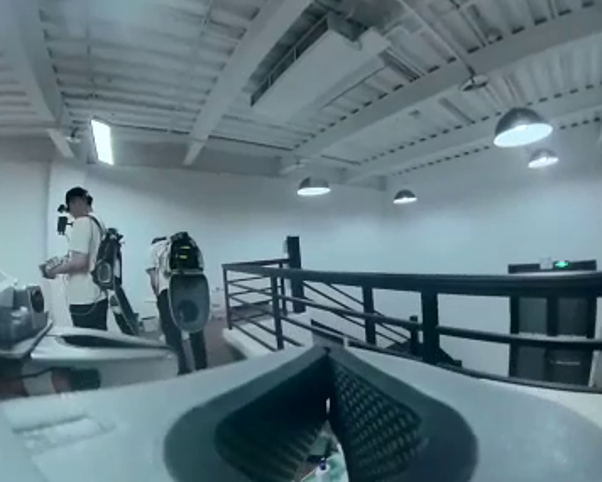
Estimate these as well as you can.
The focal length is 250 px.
Of the point at 203,61 and the point at 95,171, the camera is farther from the point at 95,171.
The point at 200,154 lies at roughly 14.5 ft from the camera.
The camera is separated from the point at 447,181 by 17.9 ft.
